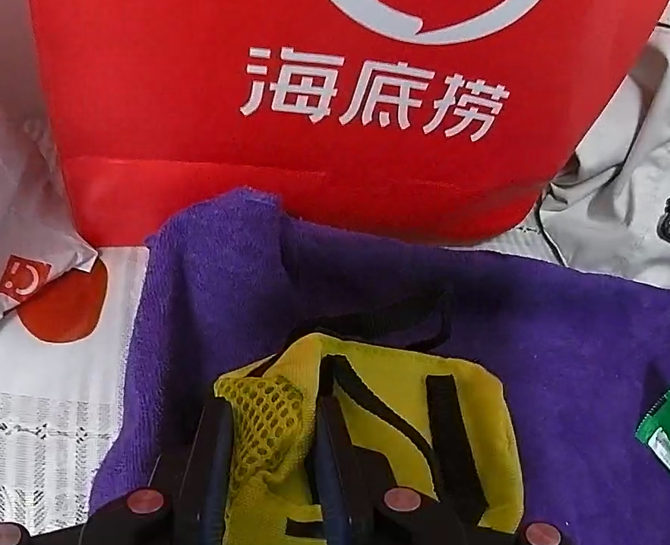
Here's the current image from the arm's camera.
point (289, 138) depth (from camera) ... 15.9 cm.
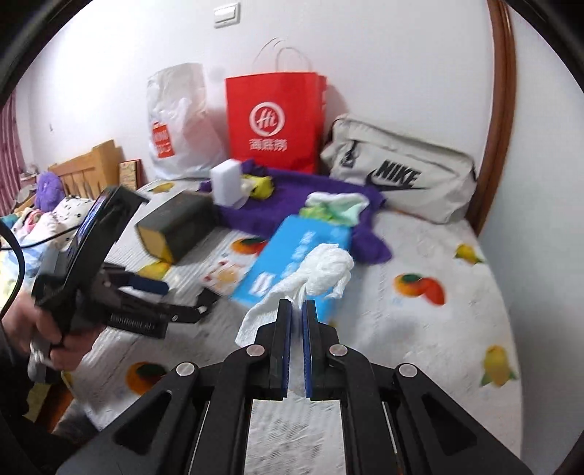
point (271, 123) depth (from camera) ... 46.9 cm.
